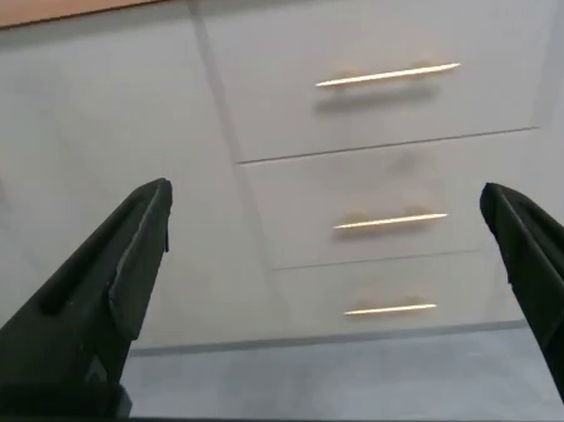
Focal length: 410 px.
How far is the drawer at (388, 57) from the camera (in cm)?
46.4
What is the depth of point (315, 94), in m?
0.493
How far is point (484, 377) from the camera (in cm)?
79.1
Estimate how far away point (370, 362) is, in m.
0.845
